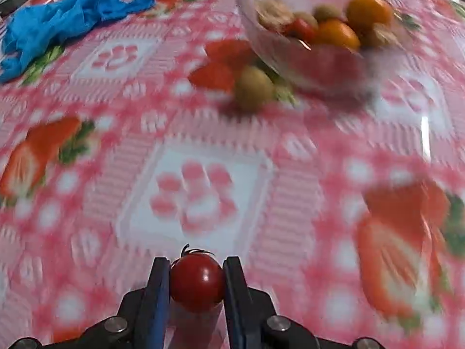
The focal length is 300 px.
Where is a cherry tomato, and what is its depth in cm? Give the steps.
Location: (196, 282)
Endpoints: (197, 250), (197, 313)
Size in the image = 313 - 250 = 63 px
Physical size ≈ 2.5 cm
Distance from the camera = focal length × physical size / size in the image = 300 × 2.5 / 63 = 11.9 cm
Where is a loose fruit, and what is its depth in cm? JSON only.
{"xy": [253, 87], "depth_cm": 16.8}
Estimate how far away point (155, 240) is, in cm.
15.2
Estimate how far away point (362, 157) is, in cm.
15.4
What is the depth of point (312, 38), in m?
0.17
